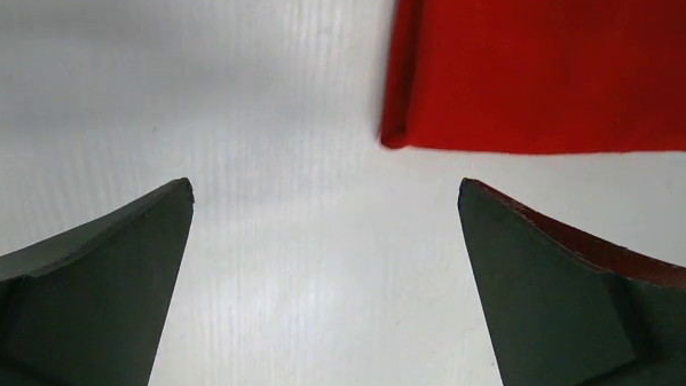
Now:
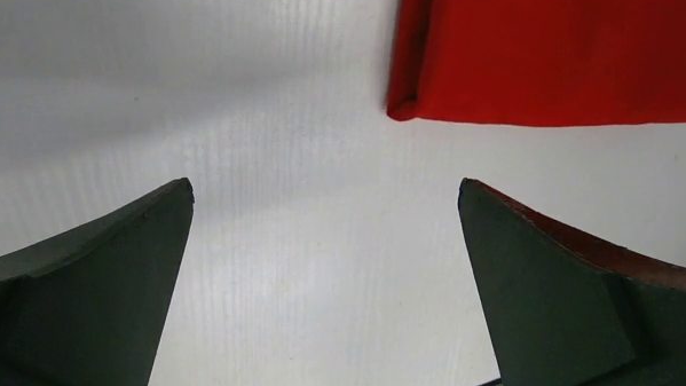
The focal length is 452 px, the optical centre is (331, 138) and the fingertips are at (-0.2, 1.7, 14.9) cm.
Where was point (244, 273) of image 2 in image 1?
[248, 289]
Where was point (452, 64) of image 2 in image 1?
[439, 100]
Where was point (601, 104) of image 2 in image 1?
[586, 135]
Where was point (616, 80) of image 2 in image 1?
[599, 113]
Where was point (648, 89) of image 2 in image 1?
[631, 122]
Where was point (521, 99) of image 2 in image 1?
[507, 129]
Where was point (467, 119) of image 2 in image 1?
[457, 148]
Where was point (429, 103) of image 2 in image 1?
[419, 134]
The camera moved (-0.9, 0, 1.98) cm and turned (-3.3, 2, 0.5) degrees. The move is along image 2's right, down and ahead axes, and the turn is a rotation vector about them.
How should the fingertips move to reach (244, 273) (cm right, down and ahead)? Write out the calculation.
Same point in image 1: (248, 289)
Lens distortion: small
Without the rotation = (248, 289) rotated by (3.3, -2, -0.5) degrees = (234, 262)
Parallax in y = 262 − 273 = -11 px
Pixels from centre = 262 − 138 = 124 px
Depth = (focal length × move down − pixels from centre × move ahead) / parallax = (452 × 0 − 124 × 1.98) / (-11) = (0 − 245.52) / (-11) = -245.52 / (-11) = 22.3 cm
Right of the camera = (x − centre x) × depth / focal length = (244 − 331) × 22.3 / 452 = -4.3 cm
Down from the camera = (y − centre y) × depth / focal length = (273 − 138) × 22.3 / 452 = 6.7 cm
Offset = (right, down, depth) − fingertips = (-4.3, 6.7, 22.3) − (-0.2, 1.7, 14.9) = (-4.1, 5.0, 7.4) cm
Between the fingers? no
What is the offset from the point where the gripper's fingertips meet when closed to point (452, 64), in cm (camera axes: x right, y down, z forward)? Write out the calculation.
Same point in image 1: (439, 100)
Lens distortion: small
Without the rotation = (439, 100) rotated by (3.3, -2, -0.5) degrees = (423, 73)
Parallax in x = 423 − 452 = -29 px
Pixels from centre = 423 − 331 = 92 px
Depth = (focal length × move right − pixels from centre × move ahead) / parallax = (452 × (-0.9) − 92 × 1.98) / (-29) = (-406.8 − 182.16) / (-29) = -588.96 / (-29) = 20.3 cm
Right of the camera = (x − centre x) × depth / focal length = (452 − 331) × 20.3 / 452 = 5.4 cm
Down from the camera = (y − centre y) × depth / focal length = (64 − 138) × 20.3 / 452 = -3.3 cm
Offset = (right, down, depth) − fingertips = (5.4, -3.3, 20.3) − (-0.2, 1.7, 14.9) = (5.6, -5.0, 5.4) cm
Between the fingers? no
